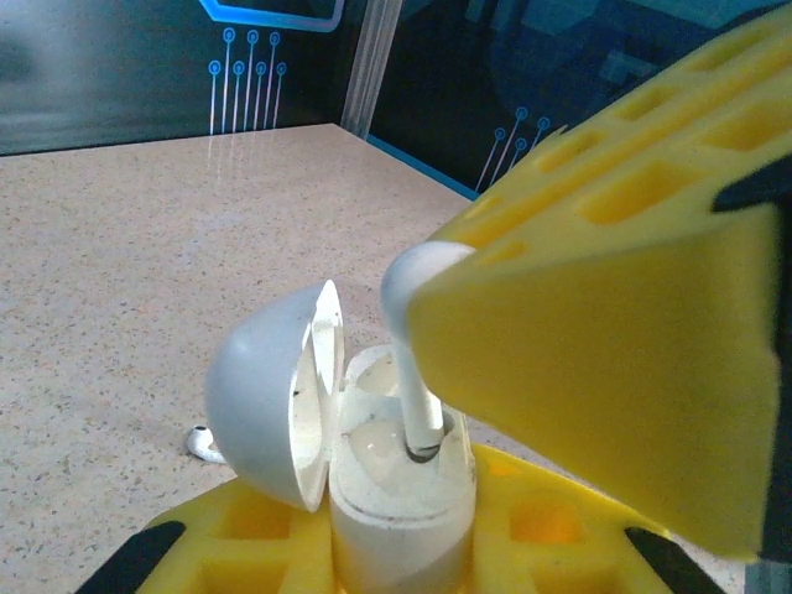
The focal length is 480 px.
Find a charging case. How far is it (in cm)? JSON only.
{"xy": [384, 503], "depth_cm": 5.9}
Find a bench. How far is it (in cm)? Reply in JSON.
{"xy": [124, 246], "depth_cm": 41.2}
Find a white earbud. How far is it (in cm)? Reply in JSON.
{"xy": [413, 371], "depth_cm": 6.6}
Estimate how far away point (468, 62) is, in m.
0.713
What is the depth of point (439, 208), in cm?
66.4
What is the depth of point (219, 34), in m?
0.582
